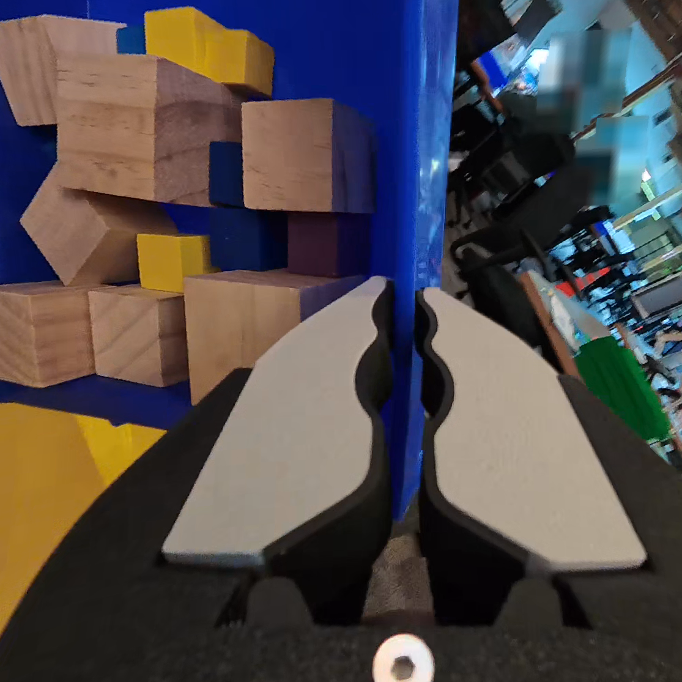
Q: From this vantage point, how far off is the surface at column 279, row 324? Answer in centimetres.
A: 16.6 centimeters
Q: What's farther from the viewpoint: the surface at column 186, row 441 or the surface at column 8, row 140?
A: the surface at column 8, row 140
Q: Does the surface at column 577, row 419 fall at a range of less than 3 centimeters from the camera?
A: no
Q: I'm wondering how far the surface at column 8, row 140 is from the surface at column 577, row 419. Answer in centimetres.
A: 24.1 centimeters
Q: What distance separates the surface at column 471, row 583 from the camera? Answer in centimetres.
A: 7.1 centimeters
